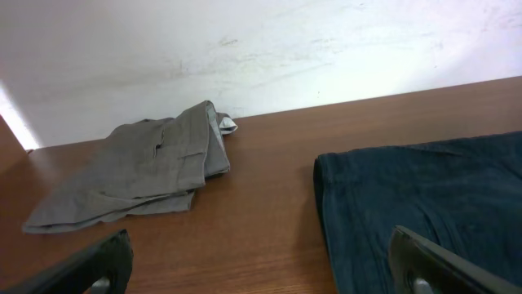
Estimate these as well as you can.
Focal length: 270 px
[request] left/right distance from the fingertips to the grey-khaki garment near [155, 160]
No need to be exact.
[reply] 17 centimetres to the left, approximately.
[request] Is the navy garment near [439, 188] positioned less than 50 centimetres from the arm's fingertips? Return a boolean.
[reply] true
[request] Determine if the end effector, advanced 70 centimetres along its pointing direction, would still be short of the grey-khaki garment near [155, 160]. Return a boolean.
[reply] false
